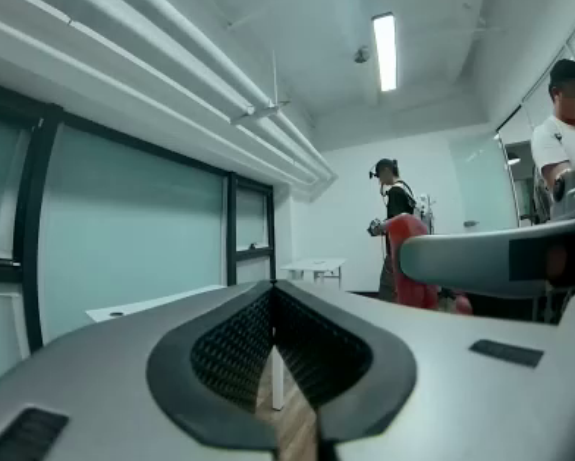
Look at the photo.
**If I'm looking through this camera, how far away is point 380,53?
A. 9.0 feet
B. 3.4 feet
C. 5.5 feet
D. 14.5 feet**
C

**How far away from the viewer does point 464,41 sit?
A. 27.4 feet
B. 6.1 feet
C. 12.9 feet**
B

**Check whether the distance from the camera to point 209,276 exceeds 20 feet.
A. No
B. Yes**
A

